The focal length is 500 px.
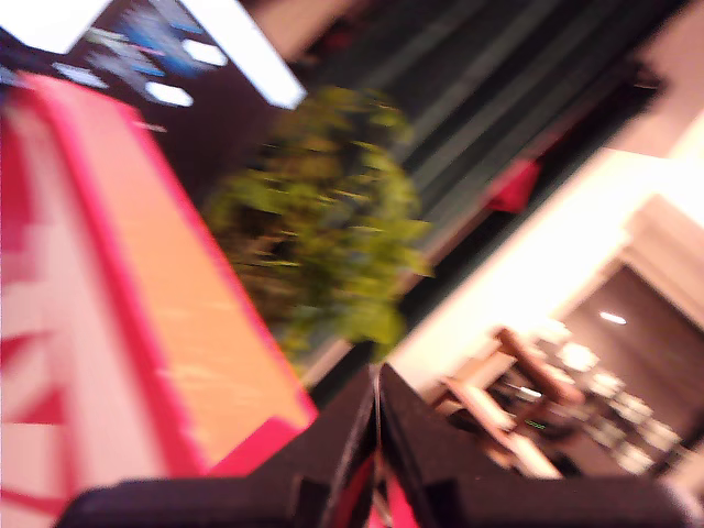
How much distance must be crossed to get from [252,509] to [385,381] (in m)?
0.067

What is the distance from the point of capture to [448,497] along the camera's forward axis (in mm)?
61

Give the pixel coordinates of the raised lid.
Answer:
(210,319)

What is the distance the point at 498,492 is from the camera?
0.181 feet

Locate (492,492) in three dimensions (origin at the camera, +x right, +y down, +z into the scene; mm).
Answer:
(14, 24, 55)

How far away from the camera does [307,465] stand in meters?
0.083

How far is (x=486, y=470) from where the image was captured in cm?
7.9

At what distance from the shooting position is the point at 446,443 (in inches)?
3.48

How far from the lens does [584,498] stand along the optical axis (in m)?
0.054

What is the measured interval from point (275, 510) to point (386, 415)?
55 millimetres

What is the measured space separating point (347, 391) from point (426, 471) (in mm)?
37

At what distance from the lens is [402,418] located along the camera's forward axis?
9.9cm

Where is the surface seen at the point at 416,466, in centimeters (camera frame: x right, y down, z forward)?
(0.9, 3.2, 8.2)

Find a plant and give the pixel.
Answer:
(331, 243)

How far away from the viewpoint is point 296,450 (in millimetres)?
87
